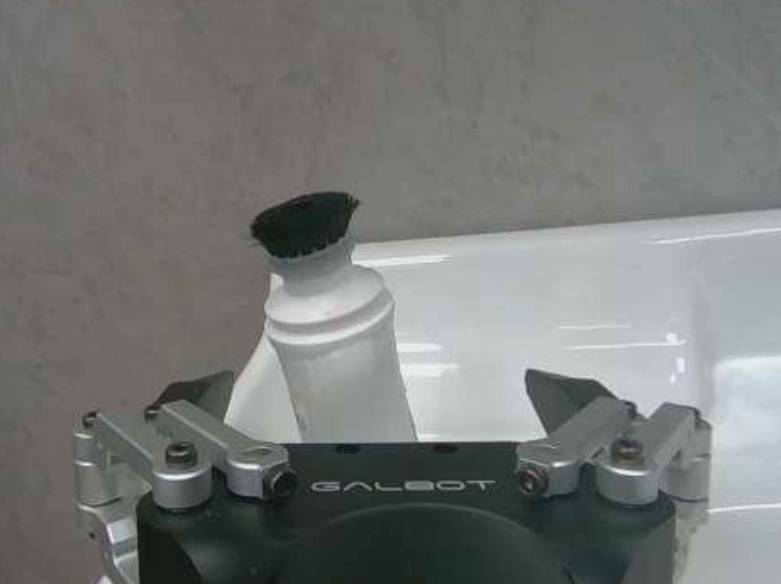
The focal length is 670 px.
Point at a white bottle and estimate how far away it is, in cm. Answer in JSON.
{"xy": [331, 334], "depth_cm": 18.6}
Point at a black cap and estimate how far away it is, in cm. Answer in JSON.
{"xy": [304, 224], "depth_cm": 18.6}
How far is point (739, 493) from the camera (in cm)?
25.0
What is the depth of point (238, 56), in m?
0.353
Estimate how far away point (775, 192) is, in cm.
31.5
